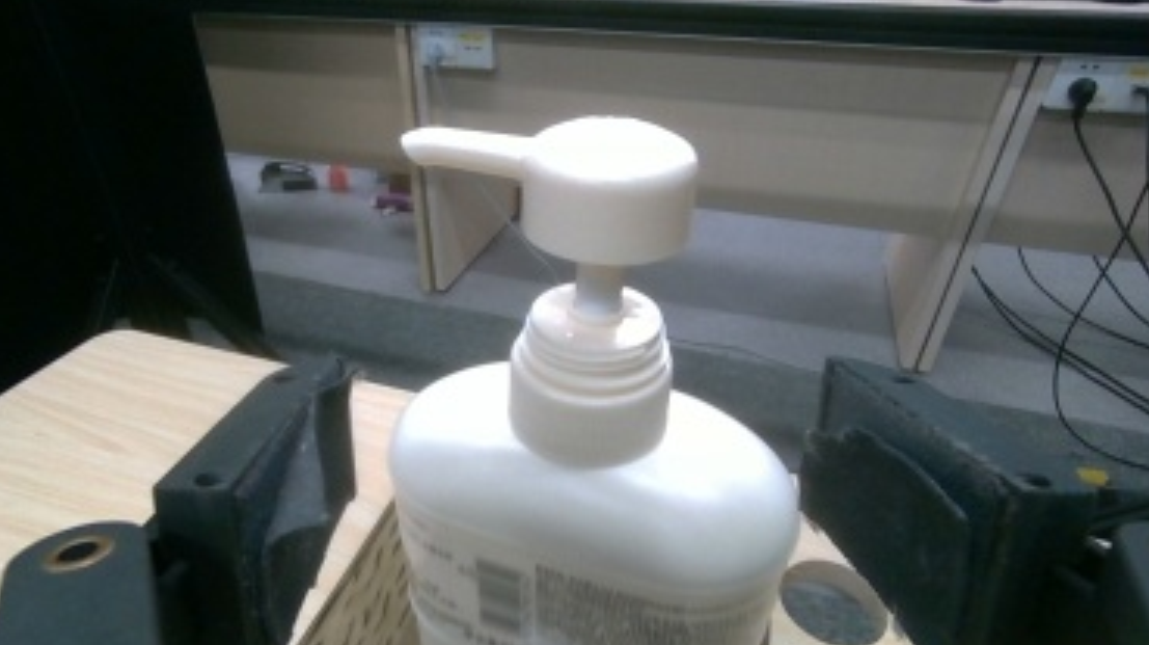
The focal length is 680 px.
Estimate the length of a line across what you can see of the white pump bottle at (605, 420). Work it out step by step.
Physical span ≈ 8.3 cm
Edge pixels: (400, 420), (739, 420)
Apparent span = 739 - 400 = 339 px
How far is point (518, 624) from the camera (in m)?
0.167
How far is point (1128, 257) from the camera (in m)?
1.186
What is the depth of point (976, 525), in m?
0.070
